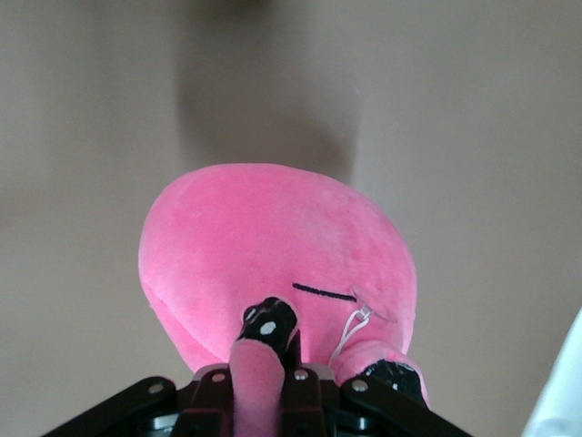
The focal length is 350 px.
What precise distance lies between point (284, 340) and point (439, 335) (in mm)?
452

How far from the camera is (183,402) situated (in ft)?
0.356

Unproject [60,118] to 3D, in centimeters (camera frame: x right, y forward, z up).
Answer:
(-27.0, 40.4, 11.7)

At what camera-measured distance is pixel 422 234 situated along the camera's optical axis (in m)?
0.452

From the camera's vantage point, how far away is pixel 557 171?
421 mm

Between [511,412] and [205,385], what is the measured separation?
0.643m

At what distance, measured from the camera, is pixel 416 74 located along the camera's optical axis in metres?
0.385

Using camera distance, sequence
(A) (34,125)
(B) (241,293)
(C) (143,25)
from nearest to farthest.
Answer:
(B) (241,293)
(C) (143,25)
(A) (34,125)

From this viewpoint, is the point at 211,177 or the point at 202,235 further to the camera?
the point at 211,177

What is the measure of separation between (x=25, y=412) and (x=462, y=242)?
2.376 feet

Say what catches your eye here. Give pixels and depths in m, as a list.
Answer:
- toy [282,246]: 0.247 m

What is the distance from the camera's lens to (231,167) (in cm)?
31.2

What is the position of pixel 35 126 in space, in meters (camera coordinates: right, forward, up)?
(-0.301, 0.407, 0.110)

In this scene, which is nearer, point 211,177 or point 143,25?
point 211,177

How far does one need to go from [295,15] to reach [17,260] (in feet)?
1.551

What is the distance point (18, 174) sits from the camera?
0.428m

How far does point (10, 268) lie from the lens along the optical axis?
0.475m

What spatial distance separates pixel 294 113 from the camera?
0.401 meters
